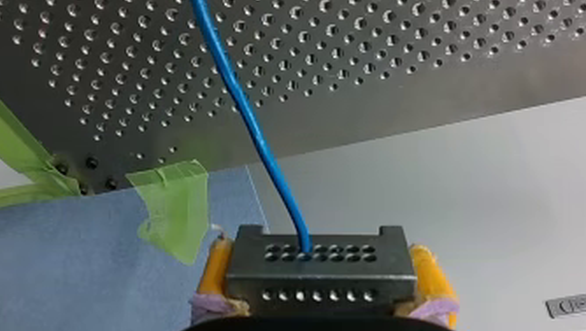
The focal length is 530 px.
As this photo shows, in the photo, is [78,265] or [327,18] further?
[78,265]

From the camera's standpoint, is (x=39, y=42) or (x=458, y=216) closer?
(x=39, y=42)

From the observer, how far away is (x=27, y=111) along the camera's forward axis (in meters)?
0.425

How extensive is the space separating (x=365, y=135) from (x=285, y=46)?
0.115 metres

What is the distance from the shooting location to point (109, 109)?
1.391 ft

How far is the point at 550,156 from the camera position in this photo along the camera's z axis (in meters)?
0.825

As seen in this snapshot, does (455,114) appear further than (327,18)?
Yes

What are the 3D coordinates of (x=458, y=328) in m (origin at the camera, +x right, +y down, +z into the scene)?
(0.249, 0.246, 0.780)

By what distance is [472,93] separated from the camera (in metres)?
0.417

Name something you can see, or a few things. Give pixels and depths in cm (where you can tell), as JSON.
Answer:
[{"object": "blue mat", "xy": [46, 281], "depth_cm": 66.2}, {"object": "cable", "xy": [239, 104]}, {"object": "connector", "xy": [321, 282]}, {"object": "table", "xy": [430, 37], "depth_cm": 37.7}]

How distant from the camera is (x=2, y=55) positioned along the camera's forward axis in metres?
0.385

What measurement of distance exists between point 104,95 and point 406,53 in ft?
0.755

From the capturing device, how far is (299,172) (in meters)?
0.848

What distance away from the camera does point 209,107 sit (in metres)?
0.425

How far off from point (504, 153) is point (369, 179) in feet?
0.717

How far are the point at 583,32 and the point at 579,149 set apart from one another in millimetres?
504

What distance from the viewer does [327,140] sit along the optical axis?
0.457 m

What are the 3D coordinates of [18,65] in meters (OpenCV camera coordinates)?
(-0.197, -0.072, 0.392)
